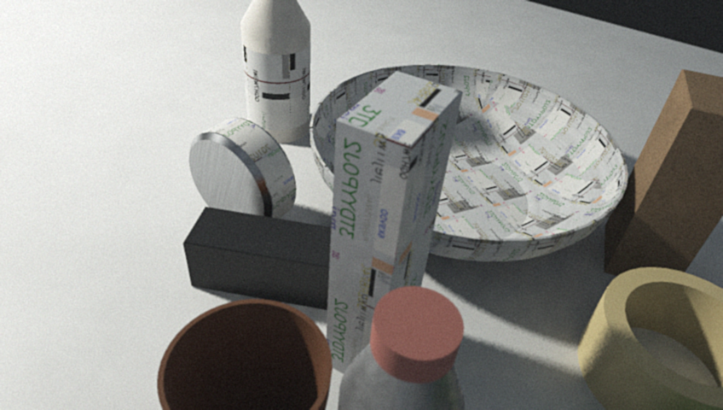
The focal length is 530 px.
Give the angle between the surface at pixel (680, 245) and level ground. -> 90°
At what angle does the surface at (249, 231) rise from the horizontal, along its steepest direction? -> 0°
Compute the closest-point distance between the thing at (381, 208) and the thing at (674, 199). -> 0.165 m
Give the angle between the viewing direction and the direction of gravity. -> 50°
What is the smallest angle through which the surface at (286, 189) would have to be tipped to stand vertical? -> 9°
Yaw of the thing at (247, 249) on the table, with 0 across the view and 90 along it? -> 9°
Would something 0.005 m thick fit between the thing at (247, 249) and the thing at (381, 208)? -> yes
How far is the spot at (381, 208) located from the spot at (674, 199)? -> 0.236 m
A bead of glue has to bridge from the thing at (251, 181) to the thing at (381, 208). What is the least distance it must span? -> 0.086 m
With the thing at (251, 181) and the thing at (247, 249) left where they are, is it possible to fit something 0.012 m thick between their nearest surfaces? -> no
